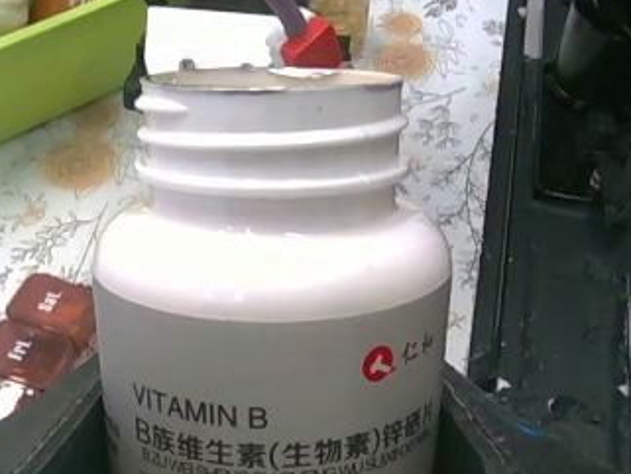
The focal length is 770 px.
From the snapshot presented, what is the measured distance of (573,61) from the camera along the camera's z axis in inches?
18.34

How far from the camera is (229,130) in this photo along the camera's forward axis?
8.8 cm

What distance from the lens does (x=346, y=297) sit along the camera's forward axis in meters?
0.088

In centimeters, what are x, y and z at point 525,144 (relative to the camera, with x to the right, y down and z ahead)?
(12.5, -5.5, 46.9)

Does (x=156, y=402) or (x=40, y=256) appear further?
(x=40, y=256)

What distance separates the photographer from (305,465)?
9.1 cm

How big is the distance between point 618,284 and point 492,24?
22.5 cm

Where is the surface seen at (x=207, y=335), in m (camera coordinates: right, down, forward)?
(-0.012, 0.011, 0.087)

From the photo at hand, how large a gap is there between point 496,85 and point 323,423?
44.5 centimetres

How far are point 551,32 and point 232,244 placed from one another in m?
0.500

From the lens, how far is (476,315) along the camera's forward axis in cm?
38.8

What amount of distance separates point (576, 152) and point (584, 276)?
0.087 meters

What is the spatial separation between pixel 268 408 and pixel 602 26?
40.8 centimetres

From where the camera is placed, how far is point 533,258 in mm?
414

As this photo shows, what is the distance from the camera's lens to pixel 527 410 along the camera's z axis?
35.7 cm

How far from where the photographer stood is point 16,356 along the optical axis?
0.336 meters

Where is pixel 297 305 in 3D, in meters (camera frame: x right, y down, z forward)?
(-0.002, 0.008, 0.087)

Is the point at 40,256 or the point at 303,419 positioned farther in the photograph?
the point at 40,256

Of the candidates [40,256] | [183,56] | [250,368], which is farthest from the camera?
[40,256]

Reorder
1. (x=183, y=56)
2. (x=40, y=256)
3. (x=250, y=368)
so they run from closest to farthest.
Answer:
(x=250, y=368), (x=183, y=56), (x=40, y=256)

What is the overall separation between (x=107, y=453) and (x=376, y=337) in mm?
48

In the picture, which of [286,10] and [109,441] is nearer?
[109,441]

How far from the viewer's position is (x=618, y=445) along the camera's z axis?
0.345m
